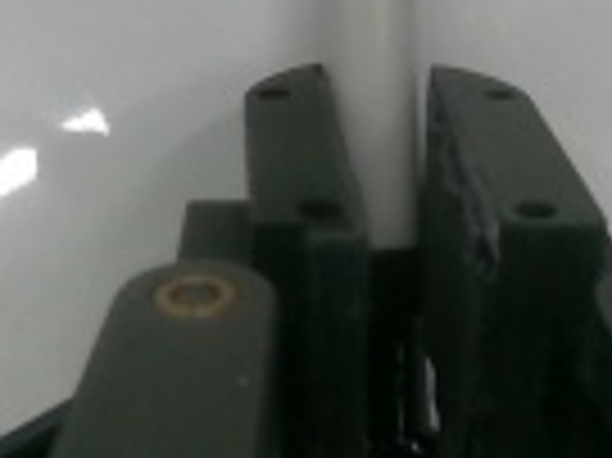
Q1. Could you work out the distance between the point at <532, 292> and the point at <65, 65>, in mm?
A1. ~57 mm

Q2. What is the depth value of the point at <537, 52>, in mm?
A2. It's about 117 mm away.

Q3. Depth-wise, the point at <215, 11> or the point at <532, 292>: which comes first?
A3. The point at <532, 292> is nearer the lens.

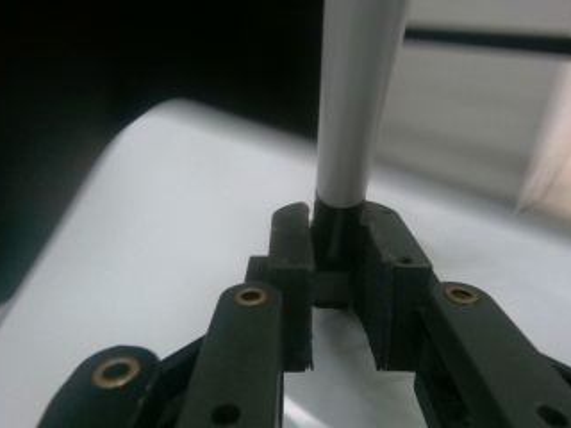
Q4. Could you work out the distance between the point at <438, 368> and the point at <97, 312>, in mm?
A4. ~140 mm

Q5. What is the depth value of the point at <99, 312>, in mm?
A5. It's about 160 mm away.

Q6. Depth-wise, the point at <438, 368> or the point at <191, 243>: which comes first?
A6. The point at <438, 368> is nearer the lens.

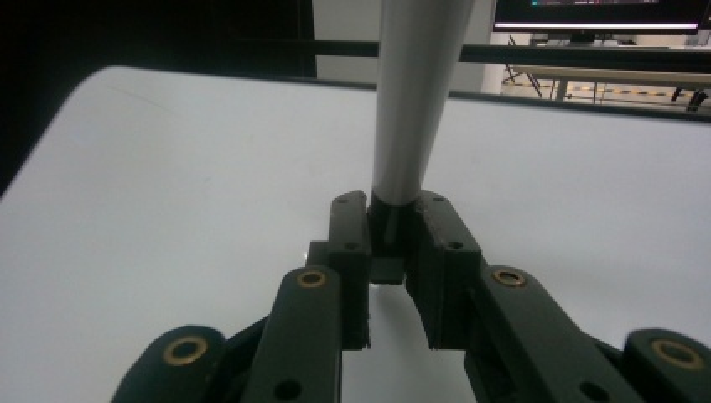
Q7. Could you work out the distance between the whiteboard @ <168, 183> and the point at <151, 83>, in mm?
A7. ~78 mm

Q8. What is the depth value of the whiteboard @ <168, 183>, in mm?
A8. It's about 177 mm away.

Q9. Depth-wise, the point at <420, 261> or the point at <222, 193>: which comes first?
A9. The point at <420, 261> is nearer the lens.

